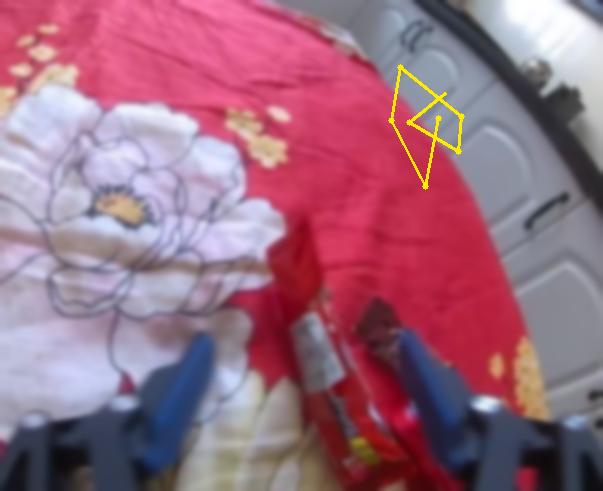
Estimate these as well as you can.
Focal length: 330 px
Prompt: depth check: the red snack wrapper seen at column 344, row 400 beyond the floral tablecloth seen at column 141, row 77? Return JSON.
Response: {"estimate": false}

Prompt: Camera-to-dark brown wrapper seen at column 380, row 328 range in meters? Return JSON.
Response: {"estimate_m": 0.147}

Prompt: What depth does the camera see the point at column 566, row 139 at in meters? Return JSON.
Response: {"estimate_m": 0.503}

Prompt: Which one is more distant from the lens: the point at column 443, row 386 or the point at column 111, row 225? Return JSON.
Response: {"estimate": "point at column 111, row 225"}

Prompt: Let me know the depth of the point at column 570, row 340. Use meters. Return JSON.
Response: {"estimate_m": 0.473}

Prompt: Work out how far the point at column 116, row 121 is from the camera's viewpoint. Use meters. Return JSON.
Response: {"estimate_m": 0.136}

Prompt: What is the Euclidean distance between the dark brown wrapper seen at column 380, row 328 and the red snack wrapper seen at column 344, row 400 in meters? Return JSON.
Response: {"estimate_m": 0.051}

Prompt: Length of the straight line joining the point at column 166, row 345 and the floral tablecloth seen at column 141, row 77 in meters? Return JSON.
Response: {"estimate_m": 0.154}

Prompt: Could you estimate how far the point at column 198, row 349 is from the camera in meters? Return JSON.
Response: {"estimate_m": 0.101}

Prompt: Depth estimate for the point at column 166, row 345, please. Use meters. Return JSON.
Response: {"estimate_m": 0.104}

